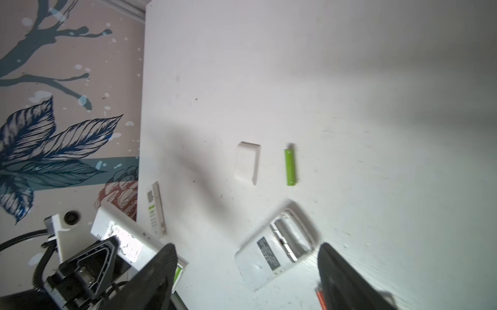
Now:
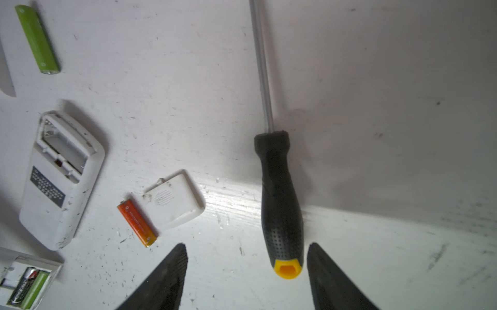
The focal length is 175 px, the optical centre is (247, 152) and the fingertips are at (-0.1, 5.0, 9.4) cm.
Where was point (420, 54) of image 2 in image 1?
out of view
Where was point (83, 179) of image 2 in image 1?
[297, 262]
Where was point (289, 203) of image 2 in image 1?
out of view
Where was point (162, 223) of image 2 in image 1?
out of view
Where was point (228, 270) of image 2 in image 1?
out of view
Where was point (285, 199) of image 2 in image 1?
out of view
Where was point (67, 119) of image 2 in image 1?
[296, 218]
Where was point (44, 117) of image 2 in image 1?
[282, 212]
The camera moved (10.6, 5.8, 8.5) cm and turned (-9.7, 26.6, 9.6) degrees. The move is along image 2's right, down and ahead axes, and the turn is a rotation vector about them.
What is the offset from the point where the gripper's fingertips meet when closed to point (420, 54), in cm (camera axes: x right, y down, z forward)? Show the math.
Same point in image 1: out of view, so can't triangulate
Estimated depth ≈ 8.6 cm
Right of the camera ≈ 8.6 cm
Down from the camera ≈ -4.5 cm
Offset = (right, down, depth) - fingertips = (8.6, -4.5, 8.6) - (-0.1, 5.0, 9.4) = (8.7, -9.5, -0.8) cm
Between the fingers? no
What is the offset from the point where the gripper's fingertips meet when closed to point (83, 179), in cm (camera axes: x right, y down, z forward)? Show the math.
Same point in image 1: (297, 262)
Lens distortion: small
Without the rotation = (297, 262) rotated by (9.7, -26.6, -9.6) degrees = (227, 219)
Disparity in x = 227 - 83 = 144 px
Pixels from centre = 227 - 247 = -20 px
Depth = (focal length * move right - pixels from centre * move ahead) / disparity = (175 * 10.6 - (-20) * 8.5) / 144 = (1855 - (-170)) / 144 = 2025 / 144 = 14.1 cm
Right of the camera ≈ -13.4 cm
Down from the camera ≈ 2.1 cm
Offset = (right, down, depth) - fingertips = (-13.4, 2.1, 14.1) - (-0.1, 5.0, 9.4) = (-13.3, -2.9, 4.7) cm
Between the fingers? no
